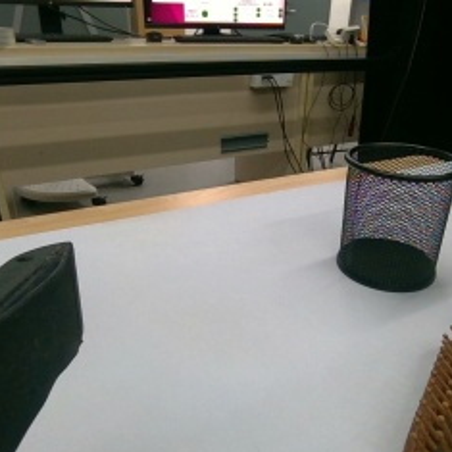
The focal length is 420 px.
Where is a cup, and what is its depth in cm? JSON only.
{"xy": [402, 177], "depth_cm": 29.2}
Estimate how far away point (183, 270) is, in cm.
35.7
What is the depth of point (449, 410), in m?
0.192
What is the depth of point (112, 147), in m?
1.423
